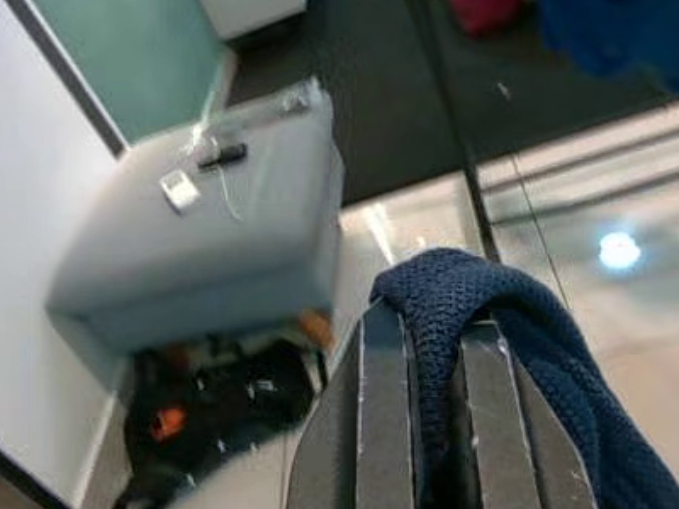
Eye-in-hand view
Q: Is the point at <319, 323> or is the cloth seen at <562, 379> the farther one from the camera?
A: the point at <319, 323>
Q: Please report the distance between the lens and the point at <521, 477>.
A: about 6.9 centimeters
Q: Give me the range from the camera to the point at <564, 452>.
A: about 7.4 centimeters
